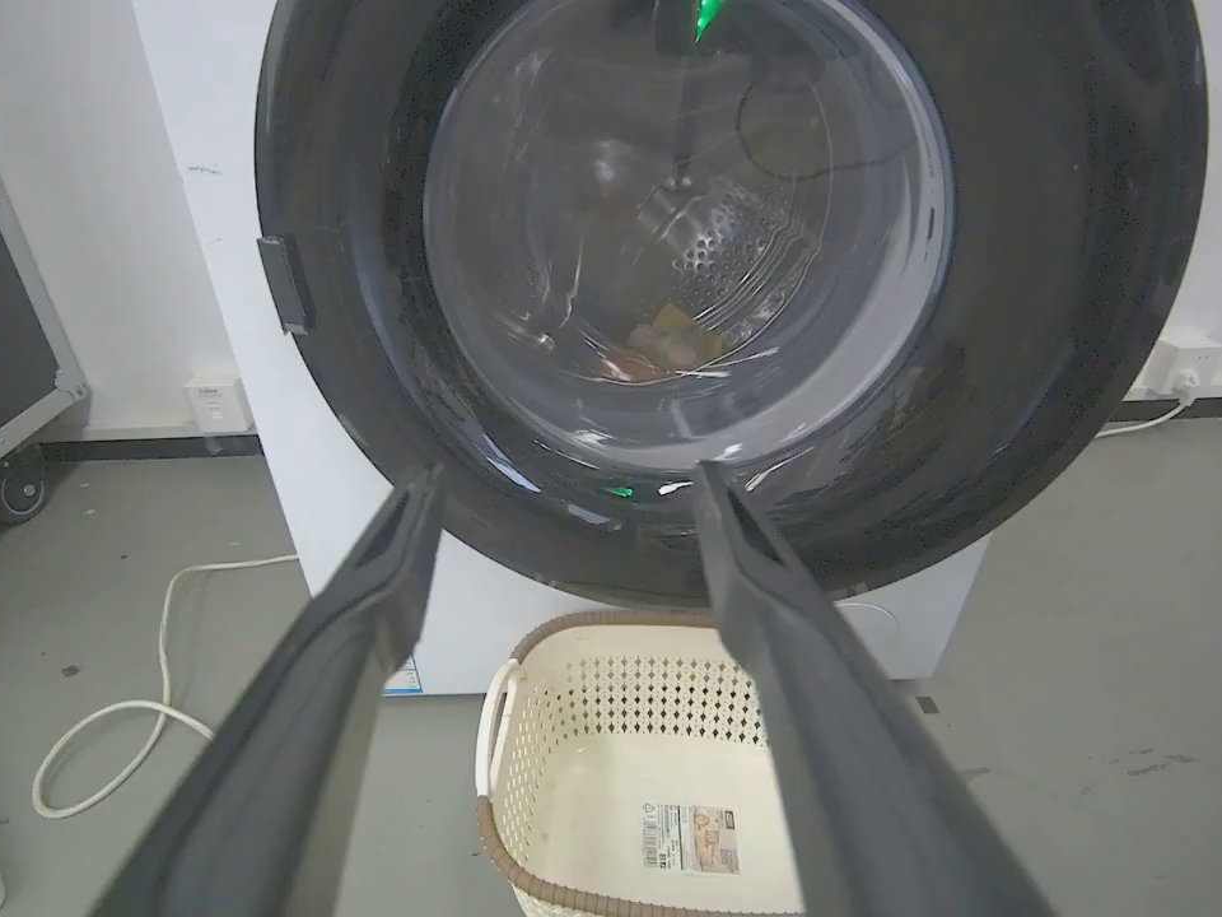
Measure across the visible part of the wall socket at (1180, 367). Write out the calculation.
Actual size ≈ 11.9 cm
Endpoints: (1167, 395), (1198, 332)
Size in the image = √((1198 - 1167)² + (395 - 332)²) = 70 px
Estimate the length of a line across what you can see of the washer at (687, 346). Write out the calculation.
Actual size ≈ 58.6 cm
Endpoints: (234, 346), (1150, 346)
Size in the image = 1150 - 234 = 916 px
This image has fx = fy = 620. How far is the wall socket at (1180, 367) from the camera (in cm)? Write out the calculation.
Depth = focal length × actual size / size in the image = 620 × 11.9 / 70 = 105.4 cm
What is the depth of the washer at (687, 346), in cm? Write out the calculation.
Depth = focal length × actual size / size in the image = 620 × 58.6 / 916 = 39.7 cm
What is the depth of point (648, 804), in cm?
56.4
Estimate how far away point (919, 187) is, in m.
0.385
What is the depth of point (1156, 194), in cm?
31.9
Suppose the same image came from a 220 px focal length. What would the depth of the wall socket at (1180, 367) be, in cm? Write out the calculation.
Depth = focal length × actual size / size in the image = 220 × 11.9 / 70 = 37.4 cm
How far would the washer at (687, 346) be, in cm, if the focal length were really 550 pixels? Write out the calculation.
Depth = focal length × actual size / size in the image = 550 × 58.6 / 916 = 35.2 cm
